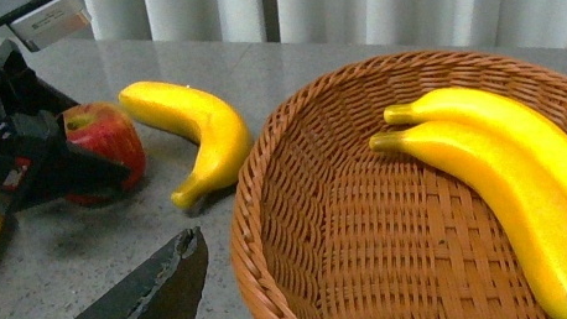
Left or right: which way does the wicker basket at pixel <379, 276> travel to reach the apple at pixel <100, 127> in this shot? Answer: left
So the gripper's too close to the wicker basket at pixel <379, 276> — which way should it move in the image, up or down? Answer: up
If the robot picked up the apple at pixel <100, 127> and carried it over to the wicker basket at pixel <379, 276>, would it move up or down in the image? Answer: down
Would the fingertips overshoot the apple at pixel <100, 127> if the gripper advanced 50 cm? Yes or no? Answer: yes
